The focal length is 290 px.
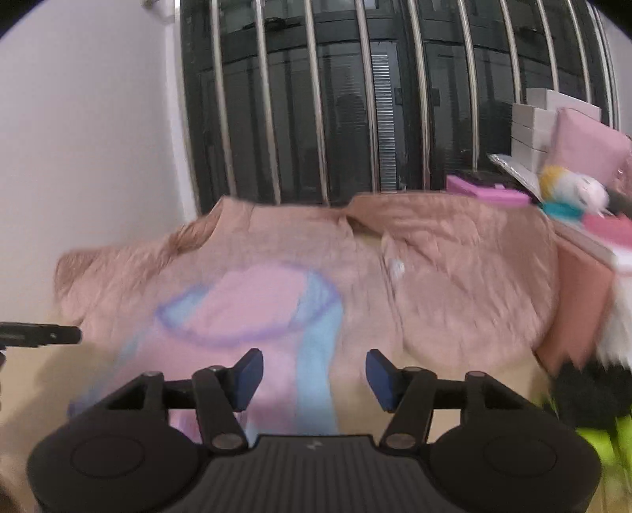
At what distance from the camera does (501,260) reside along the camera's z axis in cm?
34.7

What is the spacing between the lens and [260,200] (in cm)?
83.4

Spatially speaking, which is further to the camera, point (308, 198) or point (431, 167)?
point (308, 198)

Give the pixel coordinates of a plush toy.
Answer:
[573,190]

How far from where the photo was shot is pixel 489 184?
18.59 inches

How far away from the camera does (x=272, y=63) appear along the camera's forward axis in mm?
650

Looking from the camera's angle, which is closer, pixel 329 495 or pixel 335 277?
pixel 329 495

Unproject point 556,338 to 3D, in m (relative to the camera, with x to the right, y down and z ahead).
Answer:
(0.247, 0.054, 0.226)

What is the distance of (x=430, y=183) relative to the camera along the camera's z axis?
0.686 m

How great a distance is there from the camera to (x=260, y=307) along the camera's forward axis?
16.08 inches

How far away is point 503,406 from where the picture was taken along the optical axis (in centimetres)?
6.8

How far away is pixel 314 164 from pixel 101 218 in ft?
1.953

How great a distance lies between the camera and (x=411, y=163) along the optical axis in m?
0.738

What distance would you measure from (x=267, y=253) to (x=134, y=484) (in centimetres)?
56.1

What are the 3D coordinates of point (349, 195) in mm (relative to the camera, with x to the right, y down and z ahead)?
(90, -248, 782)

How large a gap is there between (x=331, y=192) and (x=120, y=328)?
60.0cm

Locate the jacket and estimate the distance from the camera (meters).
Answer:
[466, 272], 0.406 meters

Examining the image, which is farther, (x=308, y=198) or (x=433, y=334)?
(x=308, y=198)

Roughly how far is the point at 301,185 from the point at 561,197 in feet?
2.162
